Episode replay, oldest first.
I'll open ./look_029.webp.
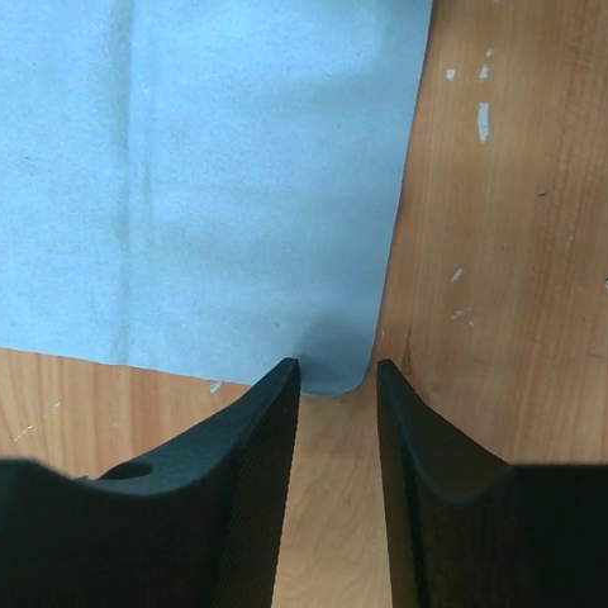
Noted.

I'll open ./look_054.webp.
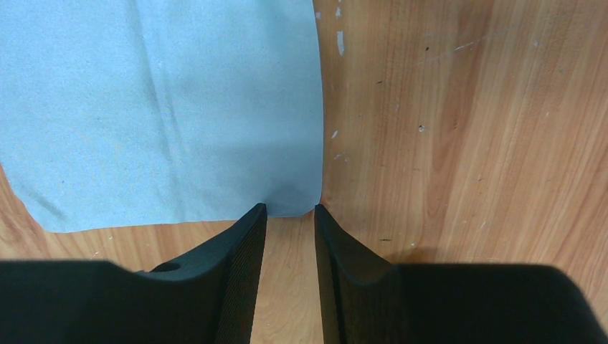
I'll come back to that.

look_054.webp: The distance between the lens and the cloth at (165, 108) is 0.125 metres.
